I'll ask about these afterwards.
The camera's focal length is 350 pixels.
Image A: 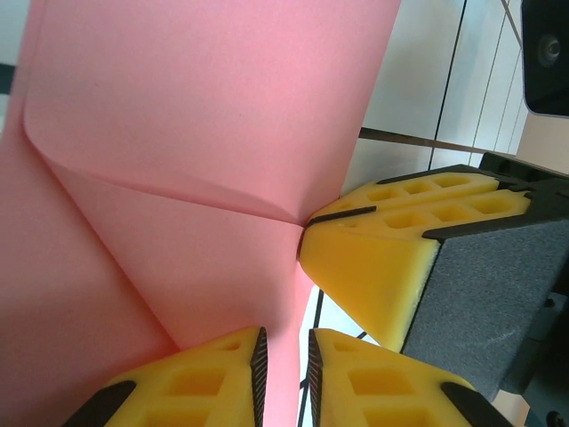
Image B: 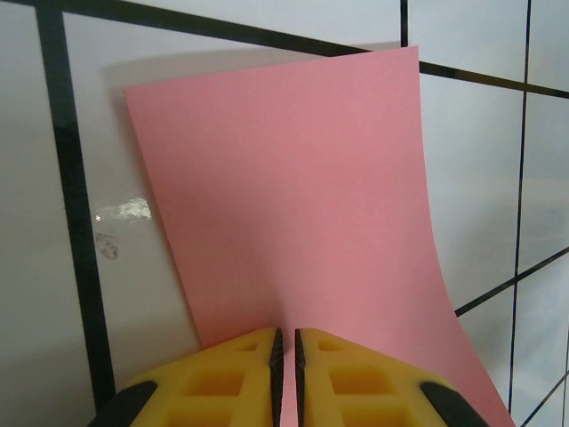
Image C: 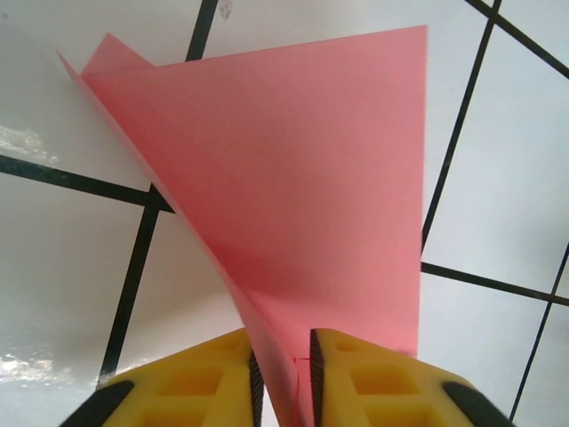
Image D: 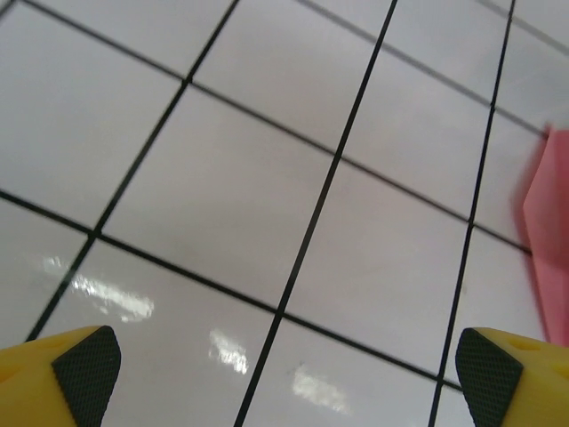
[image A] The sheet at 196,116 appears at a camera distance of 7.2 cm.
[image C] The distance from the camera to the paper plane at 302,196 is 11.1 cm.
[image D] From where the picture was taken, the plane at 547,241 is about 24.1 cm away.
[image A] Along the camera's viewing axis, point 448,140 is 21.7 cm out.
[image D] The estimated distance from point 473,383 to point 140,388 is 13.7 cm.
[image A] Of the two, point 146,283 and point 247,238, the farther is point 247,238.
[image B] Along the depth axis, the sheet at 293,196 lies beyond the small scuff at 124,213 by 2.4 cm.
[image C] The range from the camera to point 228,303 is 11.0 cm.
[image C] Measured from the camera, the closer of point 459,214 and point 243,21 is point 243,21.
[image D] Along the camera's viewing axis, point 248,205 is 19.3 cm out.
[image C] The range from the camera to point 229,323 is 11.1 cm.
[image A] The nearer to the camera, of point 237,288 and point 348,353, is point 348,353.
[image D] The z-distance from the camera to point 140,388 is 15.7 cm.
